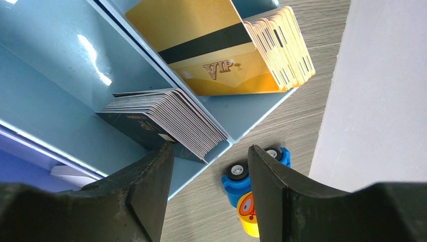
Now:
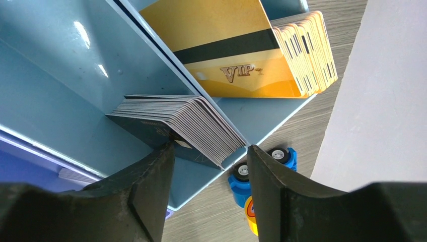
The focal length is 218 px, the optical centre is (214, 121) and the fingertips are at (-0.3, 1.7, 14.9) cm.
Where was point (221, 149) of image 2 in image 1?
[203, 142]
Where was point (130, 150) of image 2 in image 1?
[119, 147]
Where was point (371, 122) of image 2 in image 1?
[364, 121]
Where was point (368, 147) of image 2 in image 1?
[363, 147]
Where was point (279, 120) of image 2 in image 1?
[261, 115]
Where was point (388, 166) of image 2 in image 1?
[384, 165]
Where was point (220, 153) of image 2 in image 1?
[202, 146]
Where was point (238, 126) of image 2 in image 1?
[222, 121]
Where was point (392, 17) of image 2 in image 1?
[375, 16]
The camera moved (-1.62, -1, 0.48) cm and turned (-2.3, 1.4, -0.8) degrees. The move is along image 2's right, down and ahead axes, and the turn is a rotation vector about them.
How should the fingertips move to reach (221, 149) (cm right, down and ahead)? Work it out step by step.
Same point in image 1: (203, 142)
Lens distortion: small
With the camera's turn undone = (203, 142) rotated by (2.3, -1.4, 0.8) degrees = (197, 133)
Shift in x = 197 − 221 = -24 px
Pixels from centre = 197 − 214 = -17 px
Depth = (focal length × move right − pixels from centre × move ahead) ÷ shift = (218 × (-1.62) − (-17) × 0.48) ÷ (-24) = (-353.16 − (-8.16)) ÷ (-24) = -345 ÷ (-24) = 14.4 cm
Right of the camera = (x − centre x) × depth ÷ focal length = (221 − 214) × 14.4 ÷ 218 = 0.5 cm
Down from the camera = (y − centre y) × depth ÷ focal length = (149 − 121) × 14.4 ÷ 218 = 1.8 cm
Offset = (right, down, depth) − fingertips = (0.5, 1.8, 14.4) − (-0.3, 1.7, 14.9) = (0.8, 0.1, -0.5) cm
Between the fingers? yes
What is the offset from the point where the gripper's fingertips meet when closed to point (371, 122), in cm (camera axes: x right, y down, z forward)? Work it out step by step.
Same point in image 1: (364, 121)
Lens distortion: small
With the camera's turn undone = (364, 121) rotated by (2.3, -1.4, 0.8) degrees = (356, 114)
Shift in x = 356 − 371 = -15 px
Pixels from centre = 356 − 214 = 142 px
Depth = (focal length × move right − pixels from centre × move ahead) ÷ shift = (218 × (-1.62) − 142 × 0.48) ÷ (-15) = (-353.16 − 68.16) ÷ (-15) = -421.32 ÷ (-15) = 28.1 cm
Right of the camera ≈ 20.4 cm
Down from the camera ≈ 0.0 cm
Offset = (right, down, depth) − fingertips = (20.4, 0.0, 28.1) − (-0.3, 1.7, 14.9) = (20.7, -1.7, 13.2) cm
Between the fingers? no
